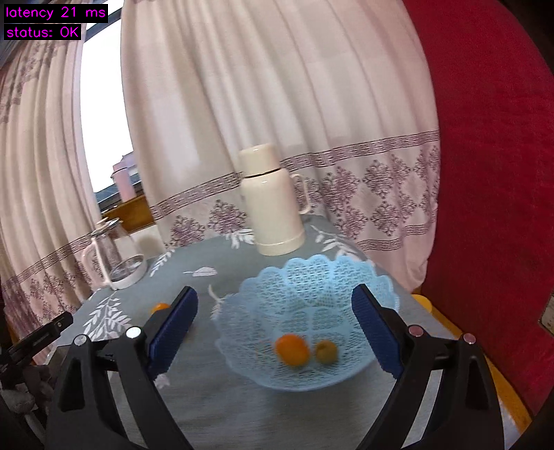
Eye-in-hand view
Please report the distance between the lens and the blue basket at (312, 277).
About 12.7 in.
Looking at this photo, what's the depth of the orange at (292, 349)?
Looks like 7.9 in.
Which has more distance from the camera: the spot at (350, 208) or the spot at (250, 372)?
Farther: the spot at (350, 208)
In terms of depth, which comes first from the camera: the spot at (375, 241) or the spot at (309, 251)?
The spot at (309, 251) is nearer the lens.
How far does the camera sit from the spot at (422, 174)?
I'd say 28.9 in.
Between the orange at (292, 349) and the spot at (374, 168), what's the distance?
Close to 27.7 in.
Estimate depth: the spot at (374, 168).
It's roughly 27.7 in from the lens.
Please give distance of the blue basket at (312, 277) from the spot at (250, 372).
I'd say 7.1 in.
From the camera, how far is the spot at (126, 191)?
Around 26.3 in.
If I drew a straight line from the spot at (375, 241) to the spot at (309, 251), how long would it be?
~19.9 in
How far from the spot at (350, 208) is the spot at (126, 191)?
Approximately 34.7 in.
